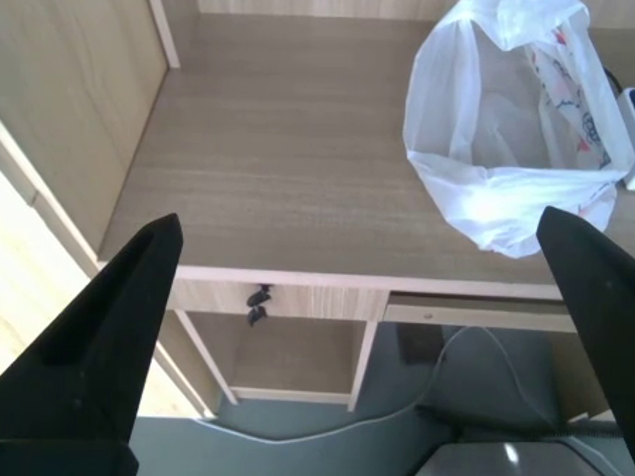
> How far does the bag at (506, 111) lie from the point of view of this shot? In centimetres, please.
60.4cm
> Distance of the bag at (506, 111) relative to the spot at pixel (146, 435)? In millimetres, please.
984mm
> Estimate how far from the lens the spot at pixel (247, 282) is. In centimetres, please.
52.0cm
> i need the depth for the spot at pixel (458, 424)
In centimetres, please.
105.8cm
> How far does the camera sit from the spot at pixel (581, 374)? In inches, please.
39.6in
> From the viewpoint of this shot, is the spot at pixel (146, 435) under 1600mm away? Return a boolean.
True
